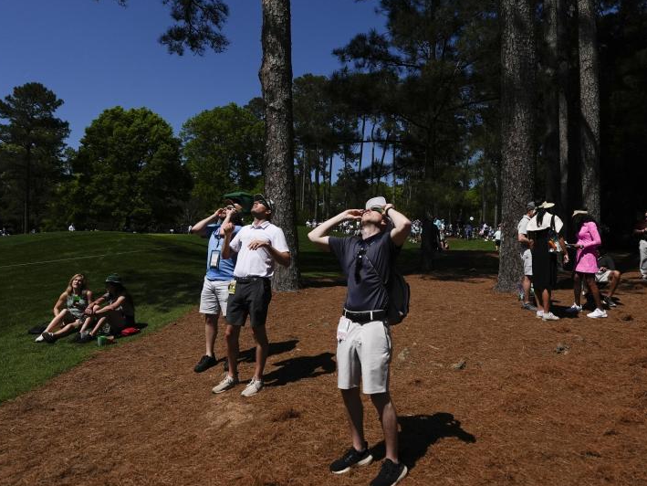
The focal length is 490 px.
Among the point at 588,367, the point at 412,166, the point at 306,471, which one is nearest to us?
the point at 306,471

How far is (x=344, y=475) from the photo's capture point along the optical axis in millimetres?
3832

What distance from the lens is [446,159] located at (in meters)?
16.7

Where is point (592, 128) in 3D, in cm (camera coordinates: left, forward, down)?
(-803, 1523, -344)

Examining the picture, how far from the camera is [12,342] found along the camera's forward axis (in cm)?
892

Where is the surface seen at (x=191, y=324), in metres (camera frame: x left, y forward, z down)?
(2.53, 9.32, 1.56)

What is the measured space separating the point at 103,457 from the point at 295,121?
119 feet

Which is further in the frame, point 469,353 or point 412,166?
point 412,166

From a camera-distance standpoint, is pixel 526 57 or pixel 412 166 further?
pixel 412 166

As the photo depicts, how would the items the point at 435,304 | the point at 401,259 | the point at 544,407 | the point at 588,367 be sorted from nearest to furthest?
1. the point at 544,407
2. the point at 588,367
3. the point at 435,304
4. the point at 401,259

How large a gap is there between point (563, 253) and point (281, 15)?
7.75 metres

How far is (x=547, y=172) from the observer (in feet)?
55.8

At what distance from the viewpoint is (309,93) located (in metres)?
41.6

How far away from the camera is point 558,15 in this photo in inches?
663

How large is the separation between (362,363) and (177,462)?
6.39ft

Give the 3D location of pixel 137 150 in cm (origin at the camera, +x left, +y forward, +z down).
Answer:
(1667, 4305, -828)

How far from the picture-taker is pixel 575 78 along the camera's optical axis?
22.9 meters

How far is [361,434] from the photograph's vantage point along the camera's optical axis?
394cm

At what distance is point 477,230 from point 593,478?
54669 mm

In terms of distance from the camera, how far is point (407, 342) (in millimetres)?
6981

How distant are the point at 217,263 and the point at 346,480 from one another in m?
3.37

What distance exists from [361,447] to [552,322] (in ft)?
16.9

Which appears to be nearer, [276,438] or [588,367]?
[276,438]
